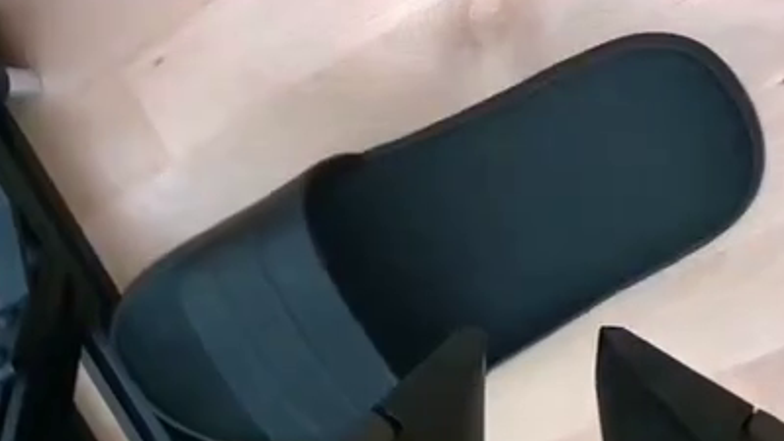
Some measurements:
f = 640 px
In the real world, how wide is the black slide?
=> Approximately 90 millimetres.
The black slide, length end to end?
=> Approximately 259 millimetres.
